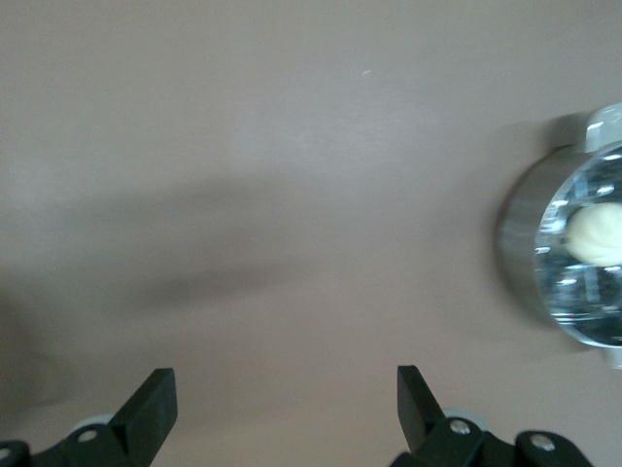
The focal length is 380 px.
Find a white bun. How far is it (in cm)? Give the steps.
Position in the image: (593, 234)
Edge pixels: (593, 204), (593, 265)
Apparent span = 265 − 204 = 61 px
Physical span ≈ 7.5 cm
Depth = focal length × physical span / apparent span = 380 × 7.5 / 61 = 46.7 cm
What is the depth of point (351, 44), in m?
0.41
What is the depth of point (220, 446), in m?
0.50
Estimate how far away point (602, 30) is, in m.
0.43
